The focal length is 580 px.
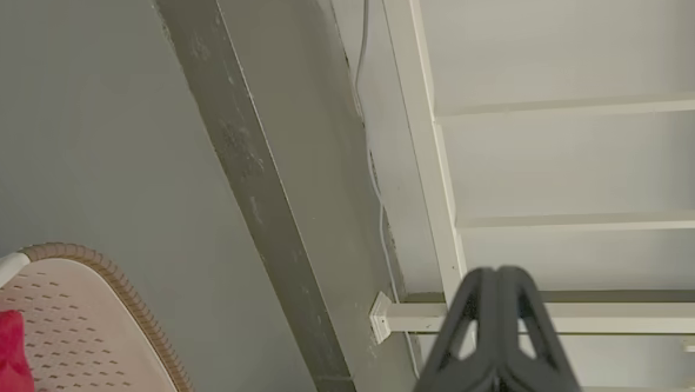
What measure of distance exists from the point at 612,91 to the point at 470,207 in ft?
1.193

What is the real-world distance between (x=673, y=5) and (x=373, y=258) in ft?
2.188

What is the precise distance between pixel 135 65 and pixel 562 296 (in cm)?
91.7

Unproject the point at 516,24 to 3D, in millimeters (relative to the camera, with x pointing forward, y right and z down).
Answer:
(964, 285, -293)

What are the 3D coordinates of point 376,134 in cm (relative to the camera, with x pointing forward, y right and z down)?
(110.6, 5.7, -11.4)

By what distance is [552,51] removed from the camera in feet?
3.165

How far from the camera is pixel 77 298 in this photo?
46.4 cm

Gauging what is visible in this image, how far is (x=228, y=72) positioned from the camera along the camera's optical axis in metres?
0.732

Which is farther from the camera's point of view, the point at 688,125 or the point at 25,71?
the point at 688,125

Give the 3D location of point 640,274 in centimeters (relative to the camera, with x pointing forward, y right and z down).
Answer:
(109.7, 60.6, 16.0)

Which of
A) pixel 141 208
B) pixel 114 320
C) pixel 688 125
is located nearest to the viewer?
pixel 114 320

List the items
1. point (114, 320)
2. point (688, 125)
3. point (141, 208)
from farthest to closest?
point (688, 125), point (141, 208), point (114, 320)

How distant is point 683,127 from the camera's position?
94.3cm

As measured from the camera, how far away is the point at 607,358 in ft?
3.779

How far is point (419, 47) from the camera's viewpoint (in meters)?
0.777

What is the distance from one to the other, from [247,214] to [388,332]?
0.387 metres

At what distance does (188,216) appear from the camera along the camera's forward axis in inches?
29.10

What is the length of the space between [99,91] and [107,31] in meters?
0.065

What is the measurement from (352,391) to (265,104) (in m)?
0.498

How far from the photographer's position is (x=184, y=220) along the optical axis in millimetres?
731

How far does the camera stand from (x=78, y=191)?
0.601 metres

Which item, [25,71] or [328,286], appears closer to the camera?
[25,71]
